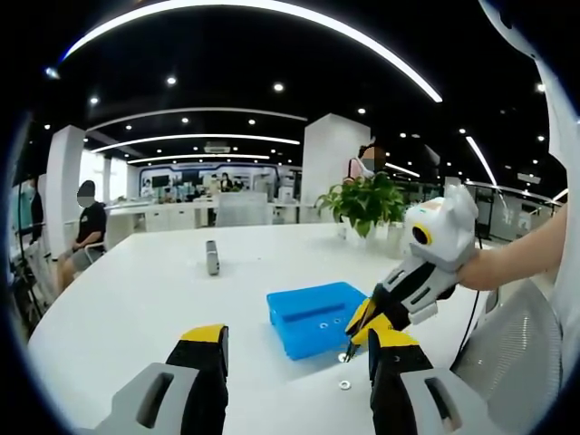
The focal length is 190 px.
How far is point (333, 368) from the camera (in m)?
0.219
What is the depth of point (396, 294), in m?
0.188
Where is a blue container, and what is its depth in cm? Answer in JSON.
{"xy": [311, 317], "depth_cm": 33.4}
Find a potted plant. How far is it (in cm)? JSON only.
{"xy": [367, 203], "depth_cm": 67.9}
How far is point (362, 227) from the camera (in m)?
0.743
